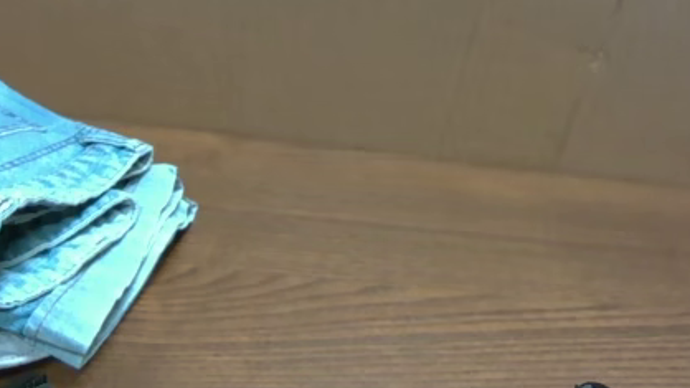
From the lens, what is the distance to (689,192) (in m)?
0.681

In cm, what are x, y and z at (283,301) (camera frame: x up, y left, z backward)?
(-7.5, 4.4, -37.2)

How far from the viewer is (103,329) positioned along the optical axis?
0.992 ft

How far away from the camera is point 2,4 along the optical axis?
53.5 cm

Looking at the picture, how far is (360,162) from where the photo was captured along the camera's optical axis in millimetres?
603

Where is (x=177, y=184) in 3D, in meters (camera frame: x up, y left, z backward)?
(0.008, 0.131, -0.414)

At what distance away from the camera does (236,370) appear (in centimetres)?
31.0

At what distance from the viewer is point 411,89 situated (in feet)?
2.004

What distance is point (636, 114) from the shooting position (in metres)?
0.647

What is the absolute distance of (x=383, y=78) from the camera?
602mm

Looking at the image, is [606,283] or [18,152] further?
[606,283]

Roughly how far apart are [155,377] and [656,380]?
326 millimetres

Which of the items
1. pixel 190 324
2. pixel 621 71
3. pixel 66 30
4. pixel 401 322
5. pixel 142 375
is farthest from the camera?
pixel 621 71

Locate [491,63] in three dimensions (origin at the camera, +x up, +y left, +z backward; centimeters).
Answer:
(14.3, -16.0, -60.3)

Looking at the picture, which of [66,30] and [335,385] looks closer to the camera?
[335,385]

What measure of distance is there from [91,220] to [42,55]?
12.93 inches

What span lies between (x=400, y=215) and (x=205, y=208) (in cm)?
18.0

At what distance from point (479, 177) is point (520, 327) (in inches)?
10.10

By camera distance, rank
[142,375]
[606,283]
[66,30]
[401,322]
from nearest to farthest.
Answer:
[142,375] → [401,322] → [606,283] → [66,30]

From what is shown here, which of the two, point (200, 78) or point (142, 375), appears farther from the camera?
point (200, 78)

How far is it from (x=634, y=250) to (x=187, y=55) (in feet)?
1.620

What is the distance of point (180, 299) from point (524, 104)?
0.453m

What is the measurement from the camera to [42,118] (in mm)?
411
